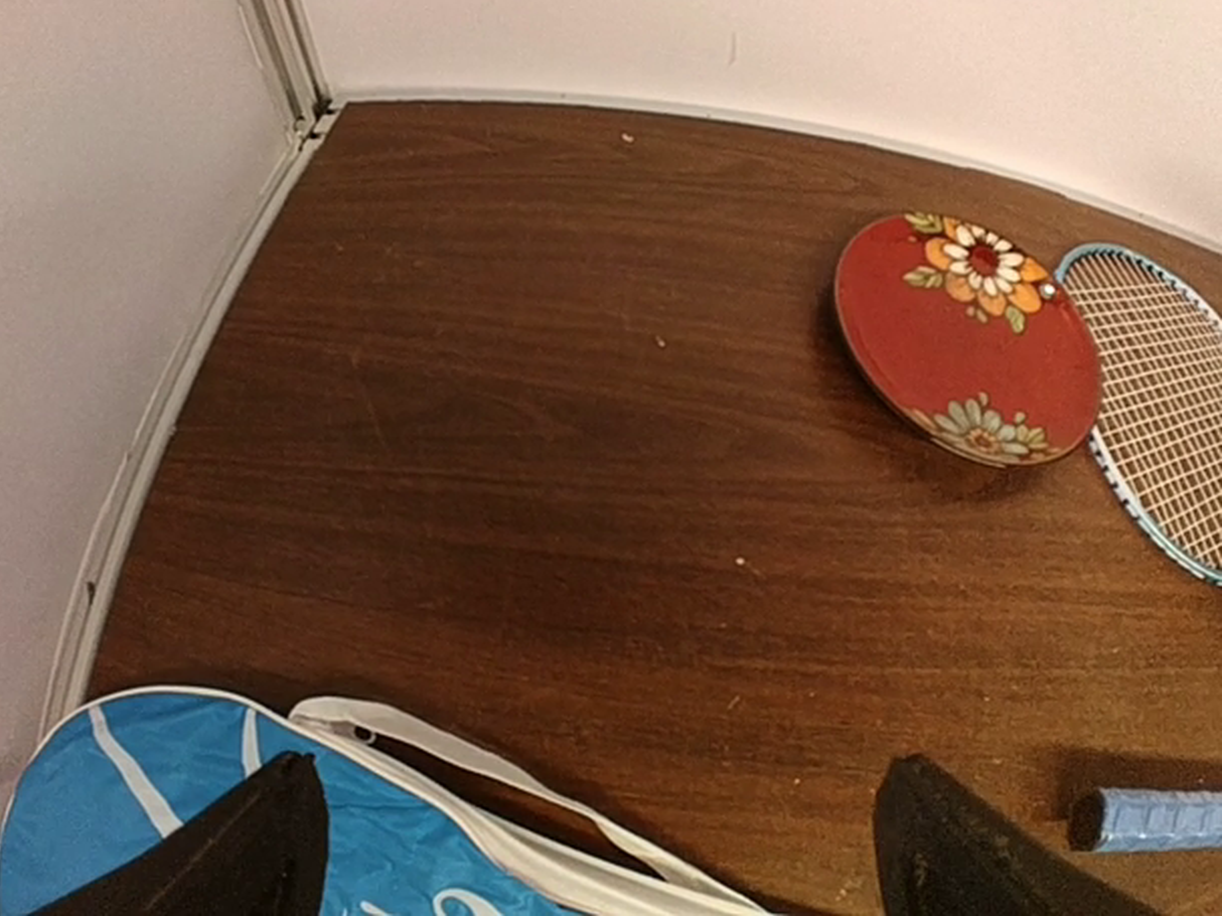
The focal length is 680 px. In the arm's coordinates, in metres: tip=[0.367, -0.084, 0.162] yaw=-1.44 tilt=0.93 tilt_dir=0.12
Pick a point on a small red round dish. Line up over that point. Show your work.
Small red round dish: pixel (961, 327)
Where the gripper would land: (594, 800)
Gap right in the picture: about 0.188 m
Gap up in the picture: about 0.211 m
Picture right, in the arm's axes = (cos(yaw), sin(yaw)) = (cos(-1.44), sin(-1.44)) = (0.130, -0.991)
Picture up, in the arm's axes = (-sin(yaw), cos(yaw)) = (0.991, 0.130)
Move = gap right * picture right + gap up * picture up = 0.188 * (0.130, -0.991) + 0.211 * (0.991, 0.130) = (0.234, -0.159) m
Goal = tip + move = (0.367, -0.084) + (0.234, -0.159) = (0.601, -0.243) m
Length of the move = sqrt(0.234^2 + (-0.159)^2) = 0.283 m
Already lined up (within 0.02 m)? 0.283 >= 0.02, so no
